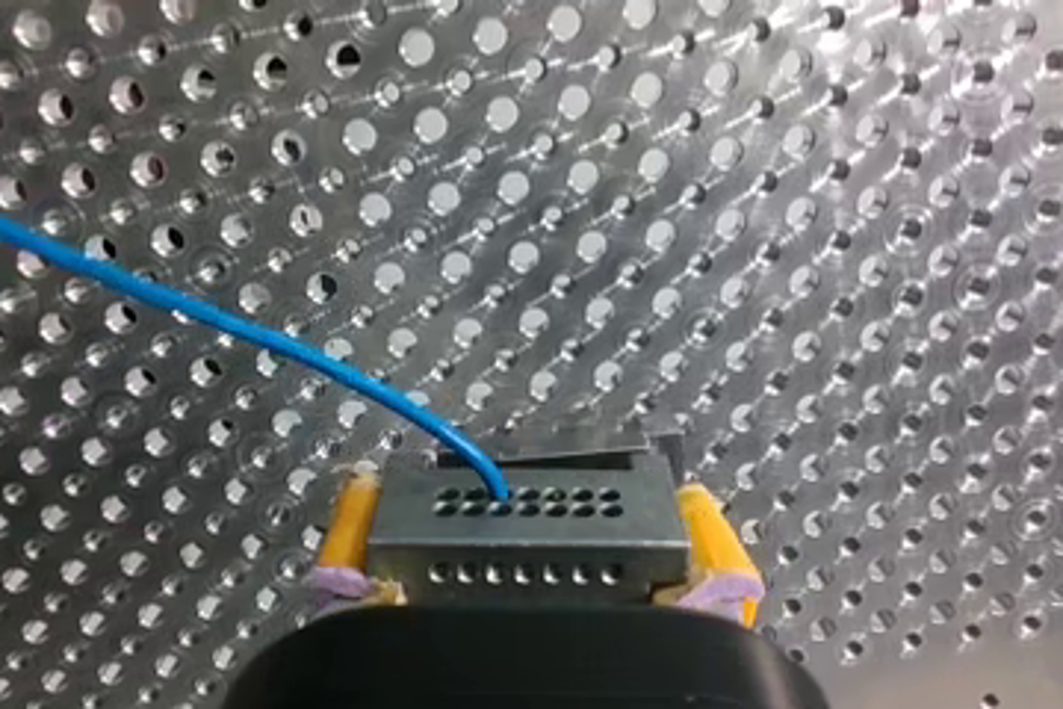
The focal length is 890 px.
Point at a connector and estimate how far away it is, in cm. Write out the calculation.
Pixel: (530, 518)
Endpoints: (360, 542), (680, 517)
Size in pixels = sqrt((680 - 360)^2 + (542 - 517)^2) = 321 px
Physical size: about 4.4 cm
Distance from the camera = focal length * physical size / size in pixels = 890 * 4.4 / 321 = 12.2 cm
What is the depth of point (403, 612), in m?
0.090
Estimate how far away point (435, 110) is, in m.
0.245
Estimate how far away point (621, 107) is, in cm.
24.5
